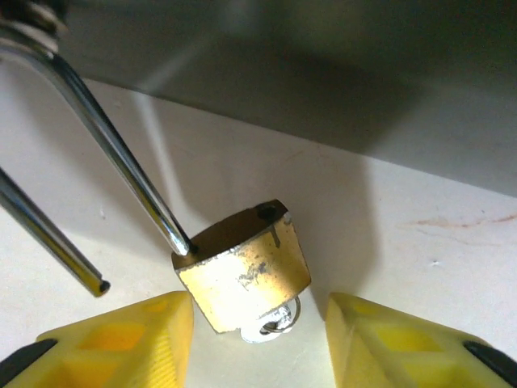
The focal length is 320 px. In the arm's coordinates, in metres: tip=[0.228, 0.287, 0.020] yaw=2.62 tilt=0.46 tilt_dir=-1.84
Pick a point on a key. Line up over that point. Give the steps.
Key: at (271, 326)
Where the gripper would land: (261, 307)
Offset right in the image ~ 0.003 m
Offset up in the image ~ -0.004 m
Image right, in the arm's axes = (cos(yaw), sin(yaw)) = (cos(2.62), sin(2.62)) = (-0.867, 0.498)
Image up, in the arm's axes = (-sin(yaw), cos(yaw)) = (-0.498, -0.867)
Move = offset right * image right + offset up * image up = 0.003 * (-0.867, 0.498) + (-0.004) * (-0.498, -0.867) = (-0.001, 0.005) m
New position = tip + move = (0.228, 0.287) + (-0.001, 0.005) = (0.227, 0.292) m
Distance to move = sqrt((-0.001)**2 + 0.005**2) = 0.005 m
Lined up already (within 0.02 m)? 0.005 < 0.02, so yes
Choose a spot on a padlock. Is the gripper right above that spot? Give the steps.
Padlock: at (243, 271)
Where the gripper would land: (261, 307)
Offset right in the image ~ -0.001 m
Offset up in the image ~ 0.016 m
Image right, in the arm's axes = (cos(yaw), sin(yaw)) = (cos(2.62), sin(2.62)) = (-0.867, 0.498)
Image up, in the arm's axes = (-sin(yaw), cos(yaw)) = (-0.498, -0.867)
Move = offset right * image right + offset up * image up = -0.001 * (-0.867, 0.498) + 0.016 * (-0.498, -0.867) = (-0.007, -0.014) m
New position = tip + move = (0.228, 0.287) + (-0.007, -0.014) = (0.221, 0.273) m
Distance to move = sqrt((-0.007)**2 + (-0.014)**2) = 0.016 m
Lined up (within 0.02 m)? 0.016 < 0.02, so yes
